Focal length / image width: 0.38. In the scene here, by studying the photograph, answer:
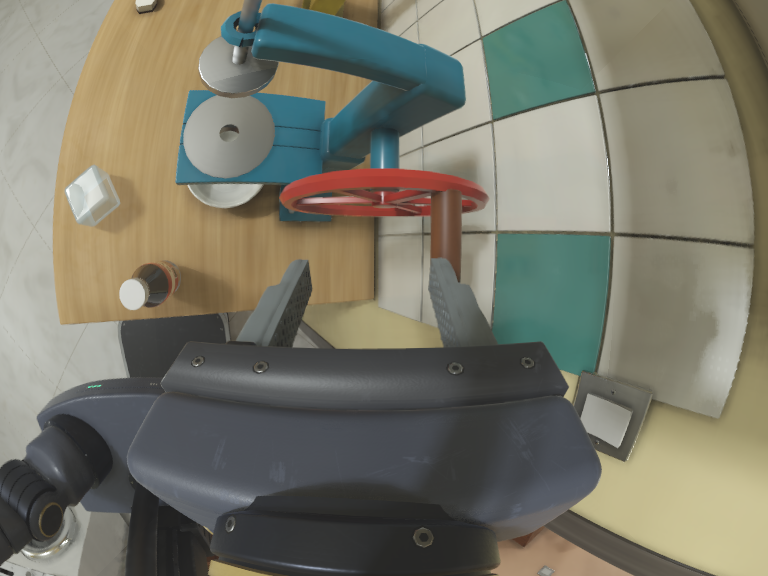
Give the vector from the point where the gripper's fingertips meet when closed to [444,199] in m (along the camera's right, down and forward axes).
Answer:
(0.048, -0.051, 0.022)

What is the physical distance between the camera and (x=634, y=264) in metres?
0.201

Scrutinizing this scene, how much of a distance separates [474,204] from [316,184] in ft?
0.486

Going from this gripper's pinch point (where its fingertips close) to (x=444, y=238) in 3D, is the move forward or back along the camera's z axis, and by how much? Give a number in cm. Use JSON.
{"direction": "forward", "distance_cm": 2.6}

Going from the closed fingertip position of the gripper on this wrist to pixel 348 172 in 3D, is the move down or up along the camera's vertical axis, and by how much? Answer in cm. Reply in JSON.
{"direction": "up", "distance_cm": 6.6}

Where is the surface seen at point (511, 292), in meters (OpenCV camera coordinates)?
(0.156, 0.005, 0.334)

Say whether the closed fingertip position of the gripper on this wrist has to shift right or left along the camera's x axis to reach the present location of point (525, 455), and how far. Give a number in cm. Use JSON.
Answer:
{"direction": "right", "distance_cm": 3.6}

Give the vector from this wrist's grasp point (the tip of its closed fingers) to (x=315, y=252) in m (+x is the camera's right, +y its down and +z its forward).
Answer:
(-0.122, -0.060, 0.379)

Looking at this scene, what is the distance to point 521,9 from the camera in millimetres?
234

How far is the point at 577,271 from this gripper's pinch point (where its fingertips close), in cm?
22.8

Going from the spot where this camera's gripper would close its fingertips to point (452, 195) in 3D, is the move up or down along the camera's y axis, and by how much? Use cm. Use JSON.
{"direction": "up", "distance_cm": 5.4}

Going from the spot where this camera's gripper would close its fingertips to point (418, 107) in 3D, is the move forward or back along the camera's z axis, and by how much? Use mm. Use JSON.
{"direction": "forward", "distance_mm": 36}

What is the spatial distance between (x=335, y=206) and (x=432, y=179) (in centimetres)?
17.8

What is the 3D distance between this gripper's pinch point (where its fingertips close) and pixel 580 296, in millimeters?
230

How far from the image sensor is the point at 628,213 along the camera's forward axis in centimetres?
20.0

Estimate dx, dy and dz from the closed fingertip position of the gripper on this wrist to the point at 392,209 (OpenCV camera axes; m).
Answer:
(0.018, -0.088, 0.185)

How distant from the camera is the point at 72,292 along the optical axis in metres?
0.304

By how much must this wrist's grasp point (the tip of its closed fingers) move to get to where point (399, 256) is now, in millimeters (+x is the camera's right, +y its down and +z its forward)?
(37, -51, 379)

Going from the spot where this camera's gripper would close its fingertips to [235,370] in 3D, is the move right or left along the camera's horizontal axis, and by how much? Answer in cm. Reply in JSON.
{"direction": "left", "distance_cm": 3.1}

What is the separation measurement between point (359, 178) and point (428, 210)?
0.173m
